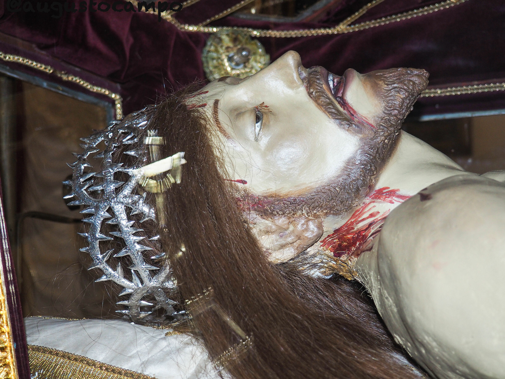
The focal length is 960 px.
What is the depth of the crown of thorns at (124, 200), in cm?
79.5
